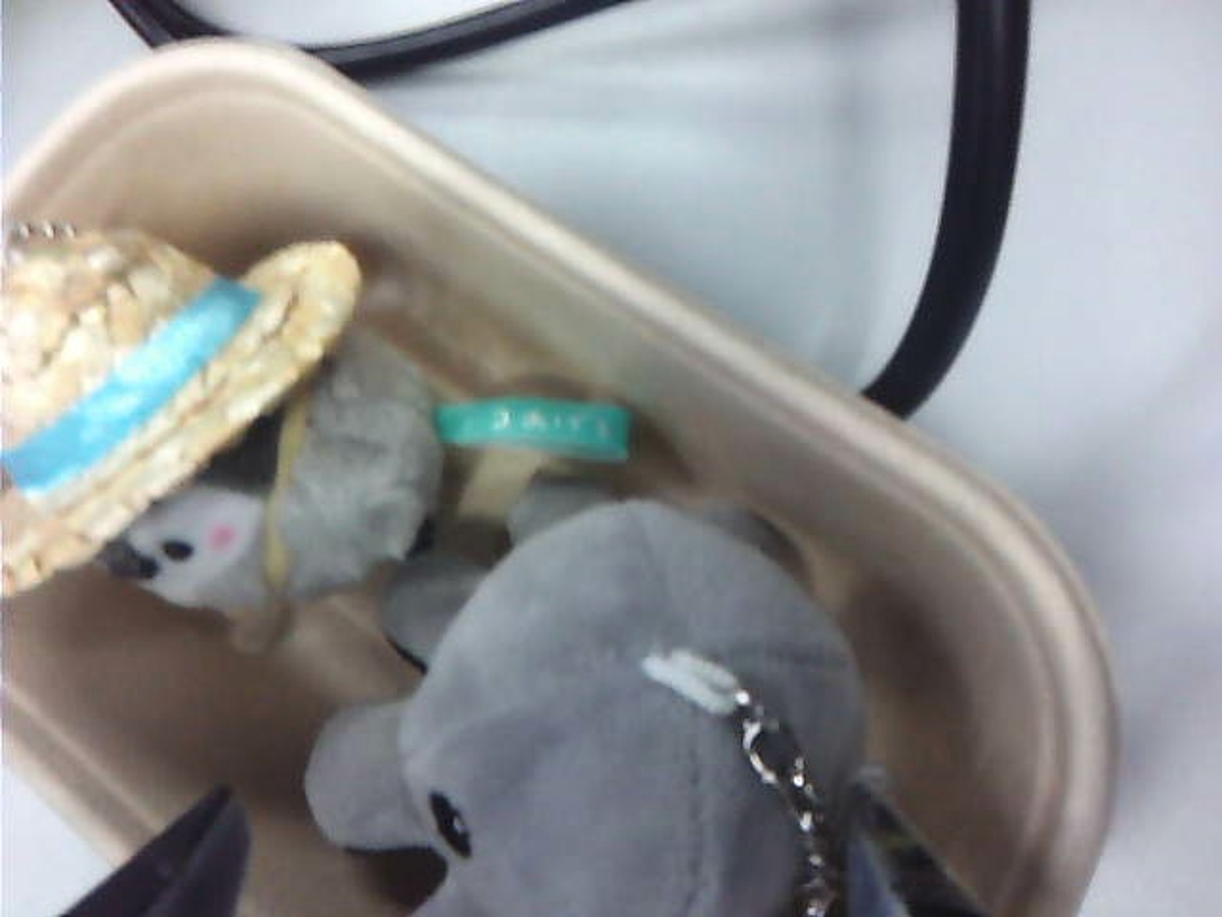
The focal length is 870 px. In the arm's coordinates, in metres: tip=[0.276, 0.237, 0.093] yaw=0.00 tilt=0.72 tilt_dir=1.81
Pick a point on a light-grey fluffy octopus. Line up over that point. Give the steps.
Light-grey fluffy octopus: pixel (611, 726)
Going straight down, the gripper lands at: (540, 794)
Offset right in the image: about 0.008 m
Offset up in the image: about 0.008 m
Image right, in the arm's axes = (cos(yaw), sin(yaw)) = (cos(0.00), sin(0.00)) = (1.000, 0.000)
Image up, in the arm's axes = (-sin(yaw), cos(yaw)) = (0.000, 1.000)
Move = offset right * image right + offset up * image up = 0.008 * (1.000, 0.000) + 0.008 * (0.000, 1.000) = (0.008, 0.008) m
New position = tip + move = (0.276, 0.237) + (0.008, 0.008) = (0.284, 0.245) m
Length of the move = sqrt(0.008^2 + 0.008^2) = 0.011 m
Already lined up (within 0.02 m)? 0.011 < 0.02, so yes
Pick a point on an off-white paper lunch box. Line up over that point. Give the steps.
Off-white paper lunch box: pixel (993, 575)
Going straight down, the gripper lands at: (540, 794)
Offset right in the image: about 0.051 m
Offset up in the image: about 0.025 m
Image right, in the arm's axes = (cos(yaw), sin(yaw)) = (cos(0.00), sin(0.00)) = (1.000, 0.000)
Image up, in the arm's axes = (-sin(yaw), cos(yaw)) = (0.000, 1.000)
Move = offset right * image right + offset up * image up = 0.051 * (1.000, 0.000) + 0.025 * (0.000, 1.000) = (0.051, 0.025) m
New position = tip + move = (0.276, 0.237) + (0.051, 0.025) = (0.327, 0.262) m
Length of the move = sqrt(0.051^2 + 0.025^2) = 0.057 m
Already lined up (within 0.02 m)? 0.057 >= 0.02, so no
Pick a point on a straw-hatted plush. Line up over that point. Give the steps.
Straw-hatted plush: pixel (155, 423)
Going straight down, the gripper lands at: (540, 794)
Offset right in the image: about -0.052 m
Offset up in the image: about 0.043 m
Image right, in the arm's axes = (cos(yaw), sin(yaw)) = (cos(0.00), sin(0.00)) = (1.000, 0.000)
Image up, in the arm's axes = (-sin(yaw), cos(yaw)) = (0.000, 1.000)
Move = offset right * image right + offset up * image up = -0.052 * (1.000, 0.000) + 0.043 * (0.000, 1.000) = (-0.052, 0.043) m
New position = tip + move = (0.276, 0.237) + (-0.052, 0.043) = (0.224, 0.280) m
Length of the move = sqrt((-0.052)^2 + 0.043^2) = 0.067 m
Already lined up (within 0.02 m)? 0.067 >= 0.02, so no
